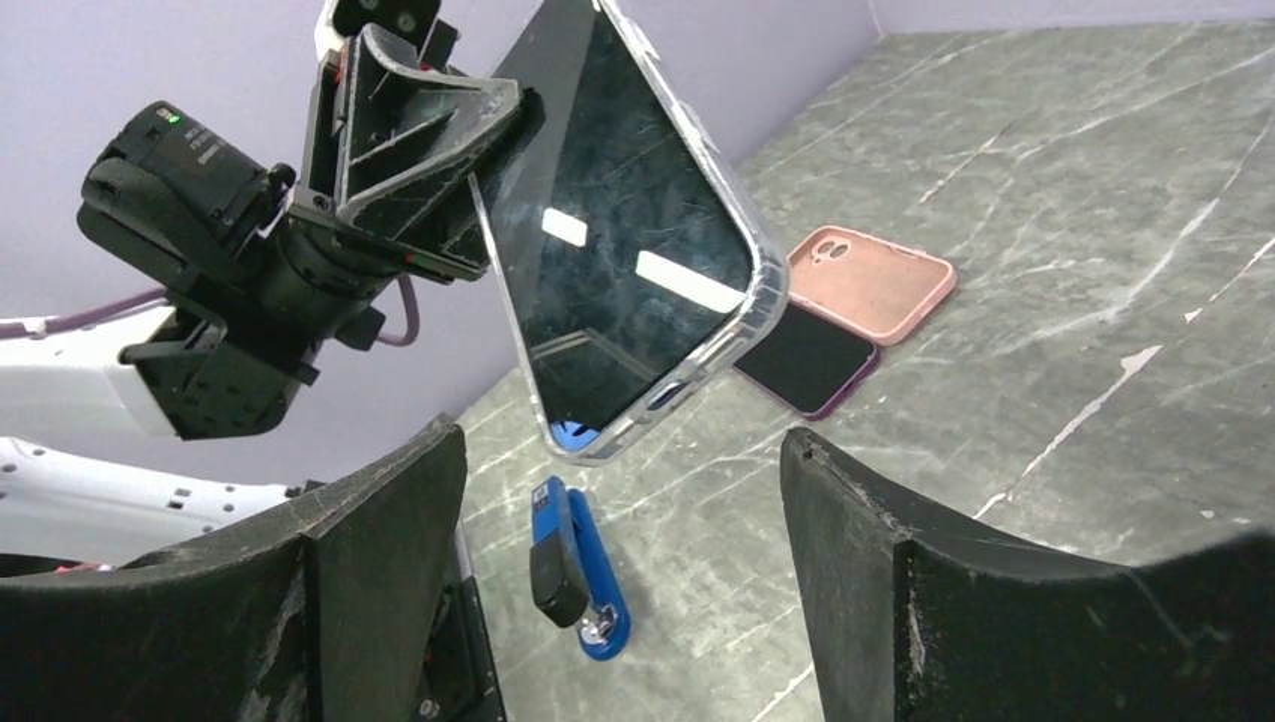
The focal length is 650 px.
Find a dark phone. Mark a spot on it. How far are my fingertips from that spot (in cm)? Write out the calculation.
Where the fingertips would meet: at (624, 440), depth ≈ 14.9 cm
Dark phone: at (803, 360), depth ≈ 47.8 cm
Ahead = object depth − fingertip depth = 47.8 − 14.9 = 32.9 cm
Right of the fingertips ≈ 11.9 cm
Down from the fingertips ≈ -1.7 cm
Total distance = √(ahead² + right² + down²) = √(32.9² + 11.9² + (-1.7)²) = 35.0 cm
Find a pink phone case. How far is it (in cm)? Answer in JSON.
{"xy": [874, 282], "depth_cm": 49.2}
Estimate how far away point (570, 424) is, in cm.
15.6
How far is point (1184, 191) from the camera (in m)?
0.391
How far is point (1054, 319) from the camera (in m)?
0.386
